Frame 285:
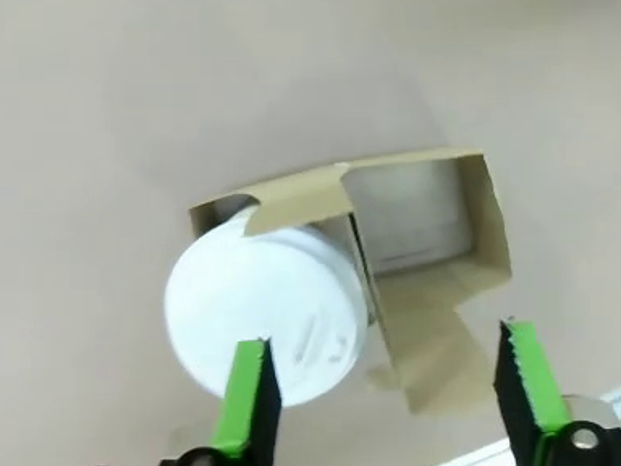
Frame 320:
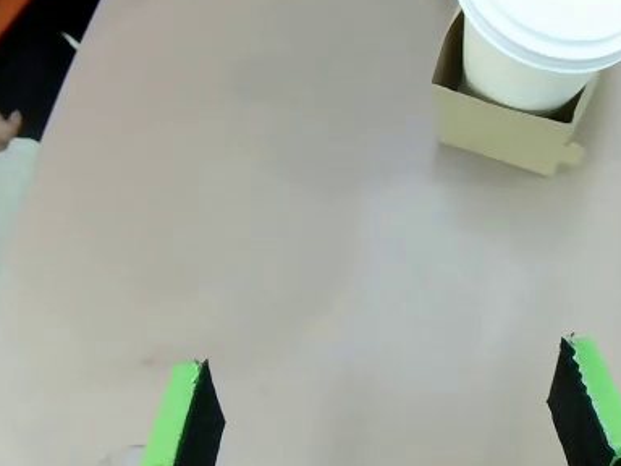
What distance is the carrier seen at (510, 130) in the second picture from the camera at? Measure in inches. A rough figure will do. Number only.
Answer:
13
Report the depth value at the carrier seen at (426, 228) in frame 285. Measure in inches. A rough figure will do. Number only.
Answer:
17
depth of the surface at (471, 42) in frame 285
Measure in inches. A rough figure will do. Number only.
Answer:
16
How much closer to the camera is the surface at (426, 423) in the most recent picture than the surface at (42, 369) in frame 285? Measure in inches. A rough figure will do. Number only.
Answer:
3
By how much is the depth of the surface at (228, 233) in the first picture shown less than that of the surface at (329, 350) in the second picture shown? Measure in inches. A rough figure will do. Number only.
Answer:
5
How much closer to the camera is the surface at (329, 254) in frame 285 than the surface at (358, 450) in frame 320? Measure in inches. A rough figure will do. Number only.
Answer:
4
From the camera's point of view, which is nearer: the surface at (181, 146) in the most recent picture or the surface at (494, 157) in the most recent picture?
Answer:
surface at (494, 157) in the most recent picture
